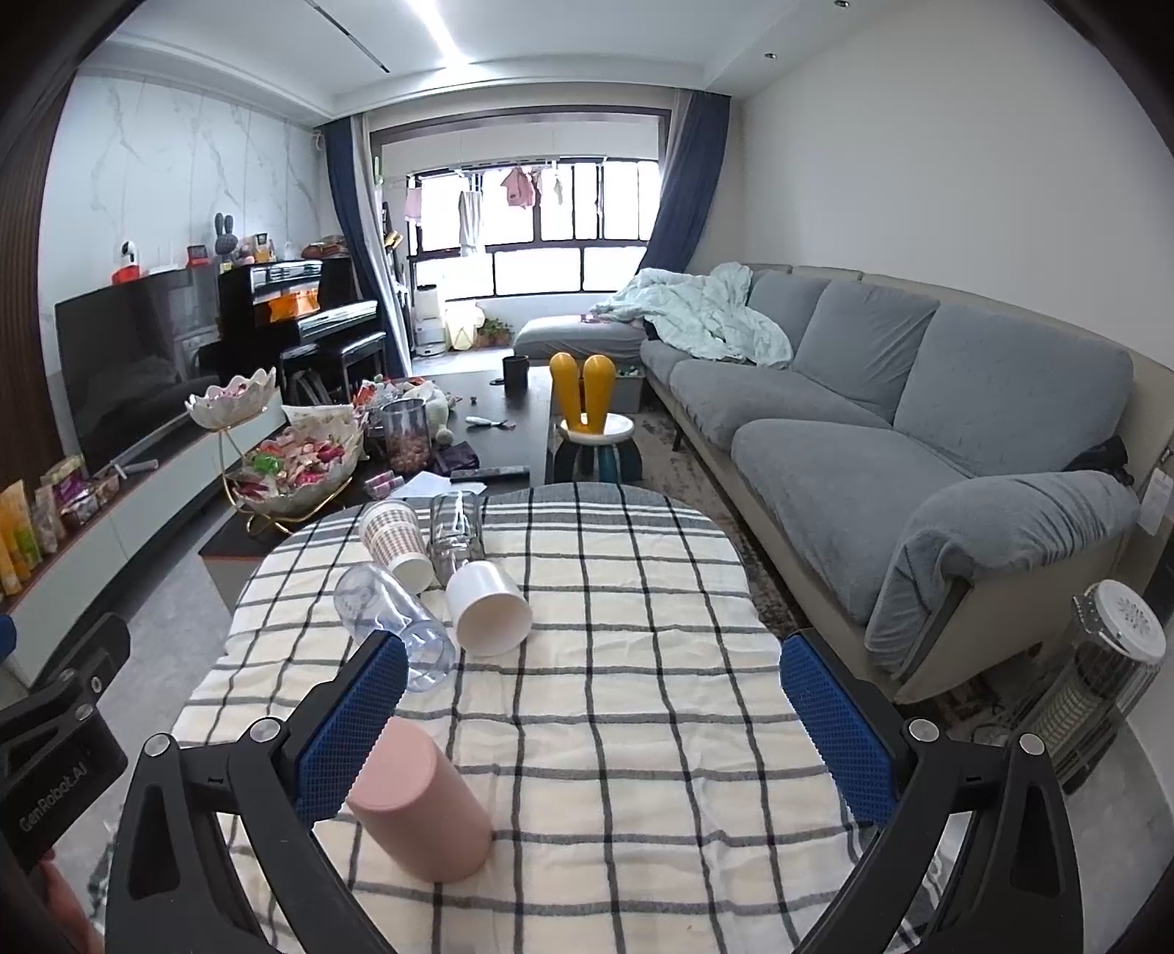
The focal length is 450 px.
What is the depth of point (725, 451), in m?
1.267
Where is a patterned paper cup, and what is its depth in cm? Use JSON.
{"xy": [397, 540], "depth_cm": 43.0}
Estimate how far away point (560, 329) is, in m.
2.516
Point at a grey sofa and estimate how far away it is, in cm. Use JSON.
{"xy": [918, 441], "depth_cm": 108.2}
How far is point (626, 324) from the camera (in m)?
2.577
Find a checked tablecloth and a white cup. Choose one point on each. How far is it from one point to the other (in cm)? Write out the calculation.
Checked tablecloth: at (624, 705), depth ≈ 32.9 cm
White cup: at (489, 606), depth ≈ 35.1 cm
Offset in the image plane ≈ 13.2 cm
Depth offset = 35.1 − 32.9 = 2.2 cm
Straight-line distance = √(offset in the image plane² + depth offset²) = √(13.2² + 2.2²) = 13.4 cm
